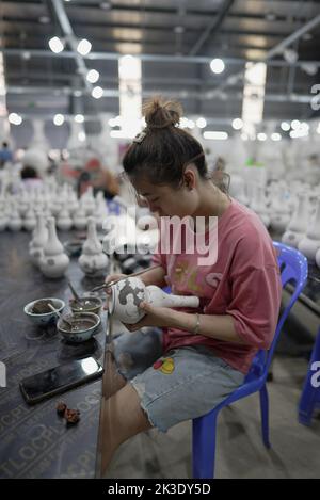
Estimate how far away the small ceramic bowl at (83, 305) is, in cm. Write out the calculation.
Edge pixels: (69, 303), (101, 305)
Physical size across the view ≈ 13.1 cm
Size in pixels = √((101 − 69)² + (305 − 303)²) = 32 px
Focal length ≈ 340 px
Depth = focal length × physical size ÷ size in pixels = 340 × 13.1 ÷ 32 = 139.2 cm
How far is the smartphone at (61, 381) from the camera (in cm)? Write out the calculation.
Edge pixels: (21, 394), (100, 364)
Physical size across the view ≈ 24.0 cm
Size in pixels = √((100 − 21)² + (394 − 364)²) = 85 px
Depth = focal length × physical size ÷ size in pixels = 340 × 24.0 ÷ 85 = 96.0 cm
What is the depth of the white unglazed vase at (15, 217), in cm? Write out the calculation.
Edge pixels: (14, 203), (10, 230)
Physical size across the view ≈ 22.2 cm
Size in pixels = √((14 − 10)² + (230 − 203)²) = 27 px
Depth = focal length × physical size ÷ size in pixels = 340 × 22.2 ÷ 27 = 279.6 cm
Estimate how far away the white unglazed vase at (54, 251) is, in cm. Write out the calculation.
Edge pixels: (54, 218), (42, 274)
Physical size across the view ≈ 28.7 cm
Size in pixels = √((54 − 42)² + (274 − 218)²) = 57 px
Depth = focal length × physical size ÷ size in pixels = 340 × 28.7 ÷ 57 = 171.2 cm
